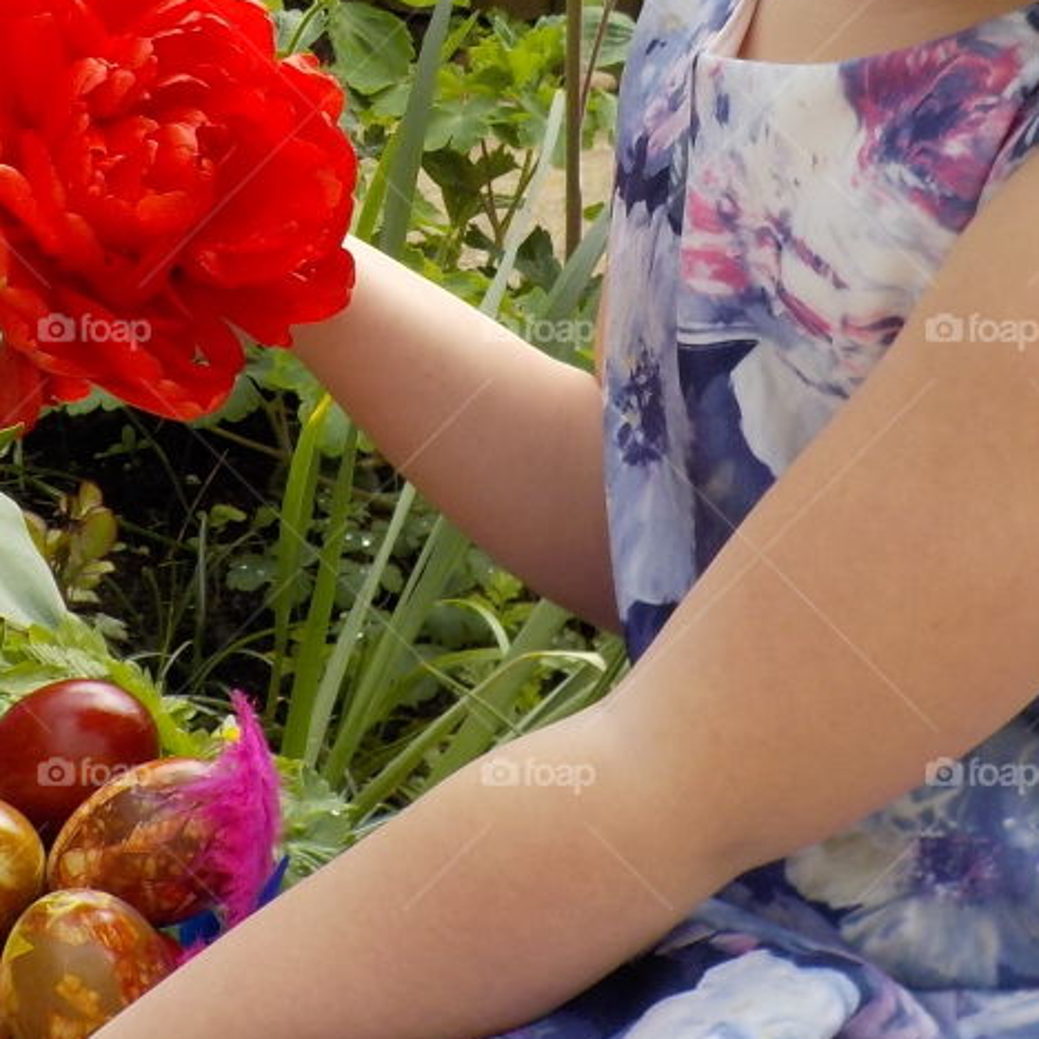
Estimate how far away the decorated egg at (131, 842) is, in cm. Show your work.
Edges: (159, 759), (158, 928)
Physical size ≈ 6.9 cm
Size in pixels = √((159 - 158)² + (928 - 759)²) = 169 px
Focal length ≈ 2510 px
Distance from the camera = focal length × physical size / size in pixels = 2510 × 6.9 / 169 = 102.5 cm
